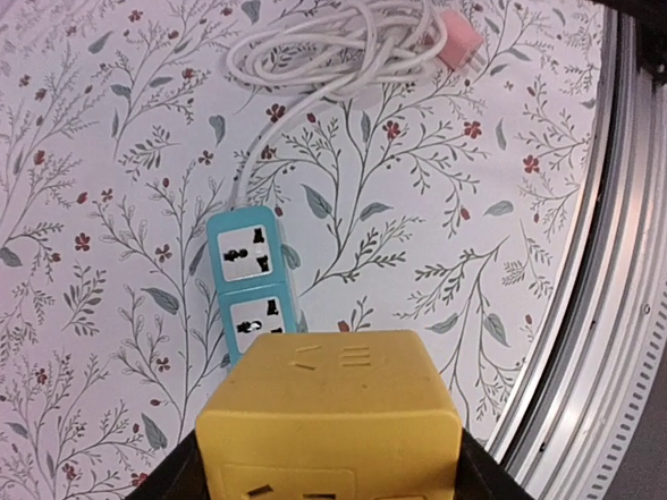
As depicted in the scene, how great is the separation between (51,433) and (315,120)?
36.3 centimetres

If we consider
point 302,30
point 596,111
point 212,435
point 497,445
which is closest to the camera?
point 212,435

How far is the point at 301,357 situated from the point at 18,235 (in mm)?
331

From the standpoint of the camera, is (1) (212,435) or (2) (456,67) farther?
(2) (456,67)

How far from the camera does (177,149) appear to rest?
29.5 centimetres

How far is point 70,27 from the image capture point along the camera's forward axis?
0.31 m

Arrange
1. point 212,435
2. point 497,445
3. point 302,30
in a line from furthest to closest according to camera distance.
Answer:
point 302,30
point 497,445
point 212,435

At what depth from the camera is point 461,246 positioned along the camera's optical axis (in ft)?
0.98

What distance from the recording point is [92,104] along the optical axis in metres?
0.30

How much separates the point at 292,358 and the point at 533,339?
0.26m

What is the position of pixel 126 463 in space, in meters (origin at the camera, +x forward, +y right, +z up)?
(0.258, -0.173, -0.179)

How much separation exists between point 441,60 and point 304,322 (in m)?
0.26

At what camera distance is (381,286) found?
29.0 centimetres

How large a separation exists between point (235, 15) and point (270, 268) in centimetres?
24.9

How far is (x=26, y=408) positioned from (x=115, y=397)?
0.349 feet

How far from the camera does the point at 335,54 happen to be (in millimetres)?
313

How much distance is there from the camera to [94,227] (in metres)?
0.28

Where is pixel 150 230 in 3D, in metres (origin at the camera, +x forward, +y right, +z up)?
(0.285, -0.146, 0.015)

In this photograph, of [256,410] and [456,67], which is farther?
[456,67]

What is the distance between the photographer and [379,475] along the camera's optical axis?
0.243 ft

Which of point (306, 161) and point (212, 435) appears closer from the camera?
point (212, 435)

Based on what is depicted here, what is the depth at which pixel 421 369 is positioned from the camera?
97 mm

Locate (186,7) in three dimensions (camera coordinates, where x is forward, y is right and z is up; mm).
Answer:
(314, -146, 242)
